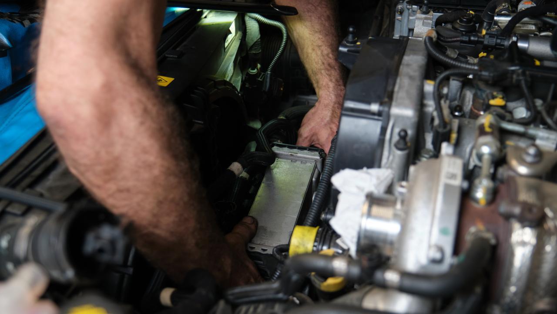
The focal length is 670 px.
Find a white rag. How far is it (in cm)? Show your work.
Position in the image: (356, 199)
Opposite edges: (341, 238), (368, 169)
Size in pixels = √((368 - 341)² + (238 - 169)²) = 74 px
Physical size ≈ 10.5 cm
Distance = focal length × physical size / size in pixels = 670 × 10.5 / 74 = 95.1 cm
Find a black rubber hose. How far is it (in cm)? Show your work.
Position in the image: (447, 278)
Opposite edges: (375, 284), (489, 259)
Size in pixels = √((489 - 375)² + (284 - 259)²) = 117 px
Physical size ≈ 13.3 cm
Distance = focal length × physical size / size in pixels = 670 × 13.3 / 117 = 76.2 cm
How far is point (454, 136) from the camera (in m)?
1.015
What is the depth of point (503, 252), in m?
0.815
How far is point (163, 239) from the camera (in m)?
1.045
